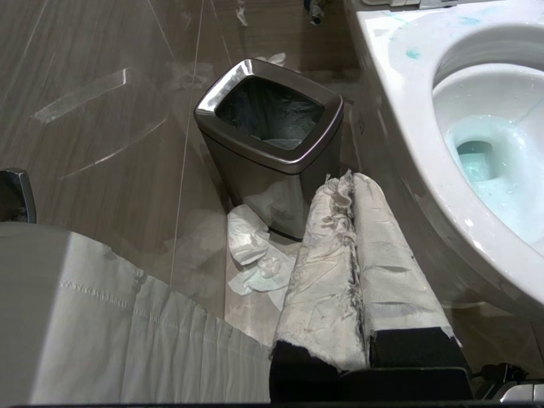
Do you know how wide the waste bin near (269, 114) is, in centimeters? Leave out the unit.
26.3
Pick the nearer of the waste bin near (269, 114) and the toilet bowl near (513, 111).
toilet bowl
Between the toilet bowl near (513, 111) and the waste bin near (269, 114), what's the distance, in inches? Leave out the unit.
17.5
